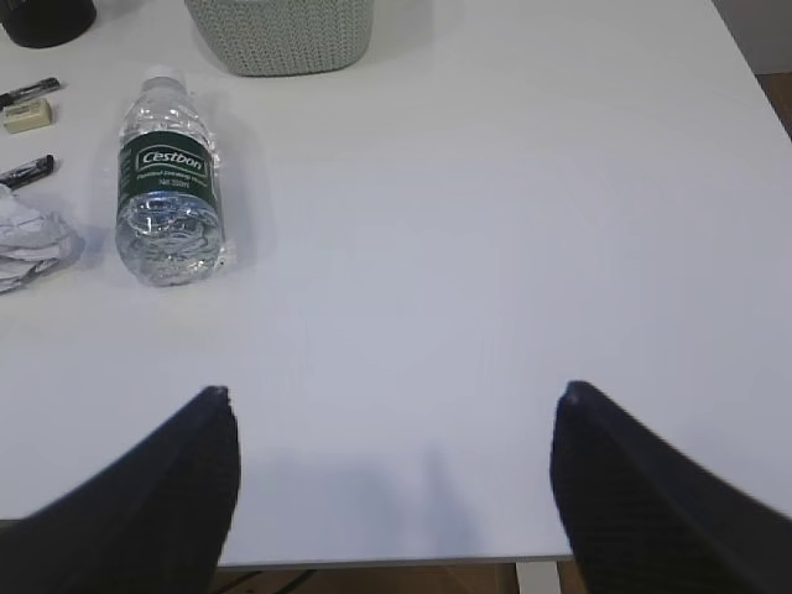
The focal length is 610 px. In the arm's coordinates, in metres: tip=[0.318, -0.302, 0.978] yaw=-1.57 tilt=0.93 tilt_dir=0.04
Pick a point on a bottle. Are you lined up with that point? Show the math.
Bottle: at (171, 180)
Where the gripper would land, going straight down: (407, 528)
Gap right in the image ~ -0.138 m
Gap up in the image ~ 0.194 m
Image right, in the arm's axes = (cos(yaw), sin(yaw)) = (cos(-1.57), sin(-1.57)) = (0.001, -1.000)
Image up, in the arm's axes = (-sin(yaw), cos(yaw)) = (1.000, 0.001)
Move = gap right * image right + gap up * image up = -0.138 * (0.001, -1.000) + 0.194 * (1.000, 0.001) = (0.194, 0.138) m
Target = tip + move = (0.318, -0.302) + (0.194, 0.138) = (0.512, -0.164) m
Distance to move = sqrt(0.194**2 + 0.138**2) = 0.238 m
Lined up (within 0.02 m)? 0.238 >= 0.02, so no
